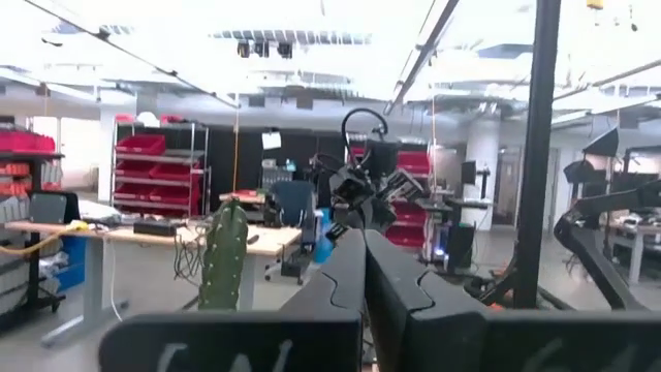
What distance separates pixel (x=490, y=112) from the camera?
=> Around 4.80 metres.
Camera distance of pixel (x=337, y=114)?
=> 5.10 metres from the camera.
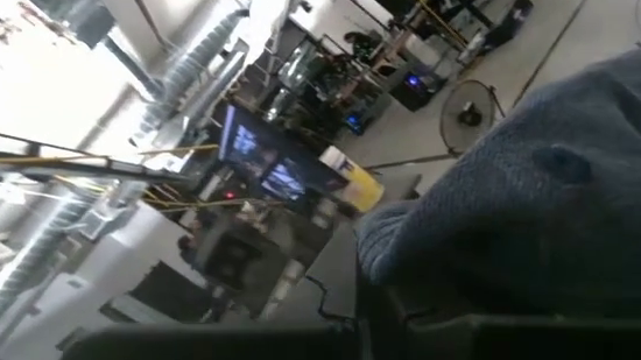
What distance separates pixel (x=578, y=178) from the camera?
=> Around 0.09 metres.
Camera distance of pixel (x=79, y=193)?
=> 4.37 metres from the camera.
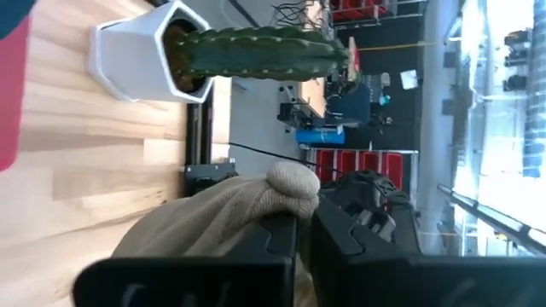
What distance separates pixel (x=363, y=141) from the camera?
=> Around 4.50 metres.
Camera distance of pixel (x=24, y=270)?
=> 0.34 metres from the camera.
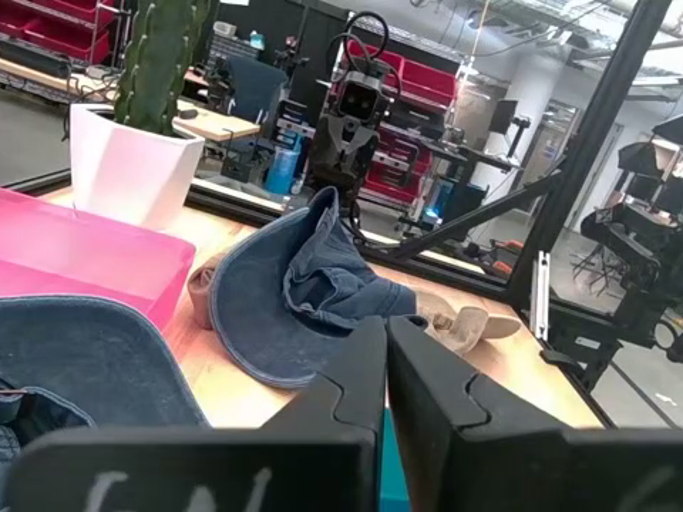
What distance separates pixel (x=29, y=289) from the camera?
=> Around 0.40 metres.
Camera distance of pixel (x=61, y=278)?
=> 0.44 metres from the camera.
